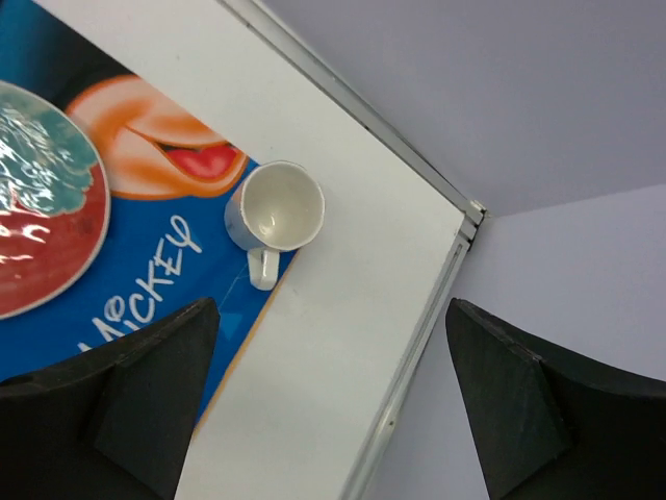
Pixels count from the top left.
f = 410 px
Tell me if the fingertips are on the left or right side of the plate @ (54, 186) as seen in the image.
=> Right
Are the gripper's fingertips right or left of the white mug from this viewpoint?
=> Right
